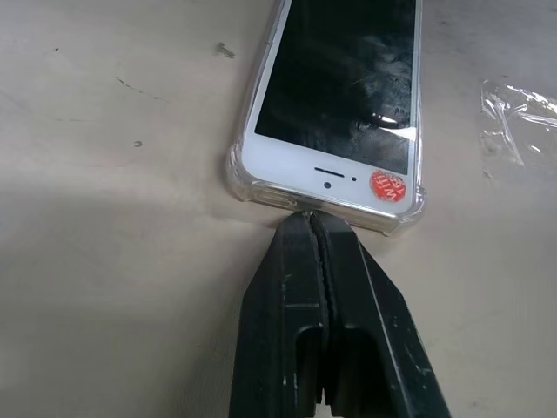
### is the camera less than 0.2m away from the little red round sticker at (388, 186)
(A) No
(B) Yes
B

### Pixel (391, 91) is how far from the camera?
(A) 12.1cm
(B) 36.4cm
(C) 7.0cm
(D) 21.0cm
A

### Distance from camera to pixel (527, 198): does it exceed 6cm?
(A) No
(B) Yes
B

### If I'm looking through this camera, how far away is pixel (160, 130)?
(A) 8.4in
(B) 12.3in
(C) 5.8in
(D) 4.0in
D

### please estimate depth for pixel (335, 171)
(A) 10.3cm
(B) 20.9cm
A

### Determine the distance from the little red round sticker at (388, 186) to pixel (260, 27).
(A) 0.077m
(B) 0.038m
A

